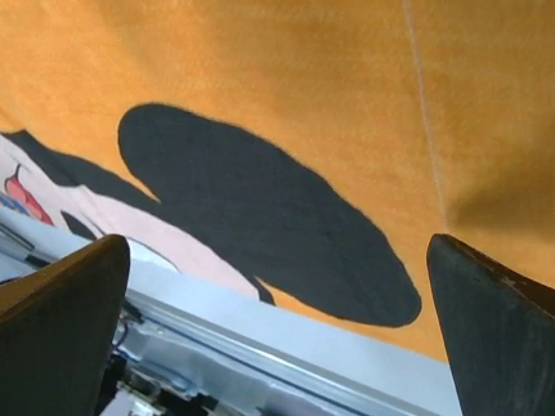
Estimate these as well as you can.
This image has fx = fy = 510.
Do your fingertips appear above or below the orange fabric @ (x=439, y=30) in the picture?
Below.
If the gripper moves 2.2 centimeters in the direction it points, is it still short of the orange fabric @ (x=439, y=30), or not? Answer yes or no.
No.
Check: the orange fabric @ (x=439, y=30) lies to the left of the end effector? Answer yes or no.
No.
